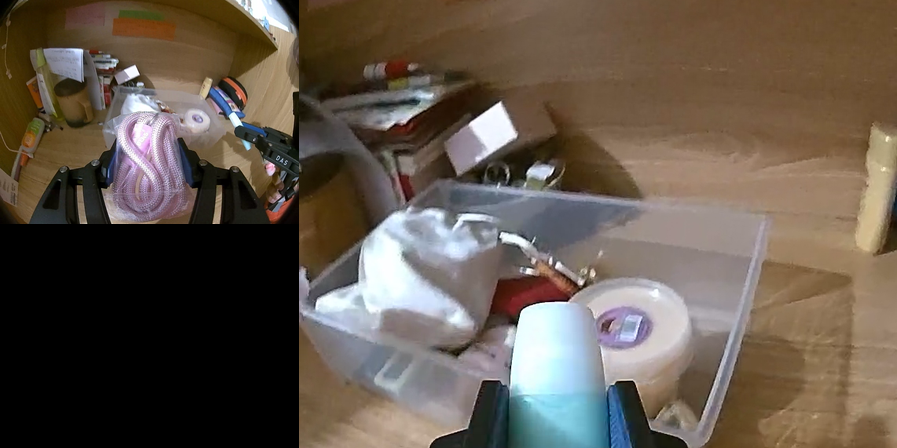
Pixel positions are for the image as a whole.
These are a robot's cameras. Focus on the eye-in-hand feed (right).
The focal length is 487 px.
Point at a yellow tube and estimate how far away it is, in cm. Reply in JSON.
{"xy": [879, 188], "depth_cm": 29.2}
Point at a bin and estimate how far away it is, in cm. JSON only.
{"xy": [741, 305], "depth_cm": 21.5}
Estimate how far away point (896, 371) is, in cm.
24.2
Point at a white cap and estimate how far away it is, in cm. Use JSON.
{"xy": [556, 348], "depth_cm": 12.2}
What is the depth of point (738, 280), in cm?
30.4
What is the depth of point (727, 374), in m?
0.19
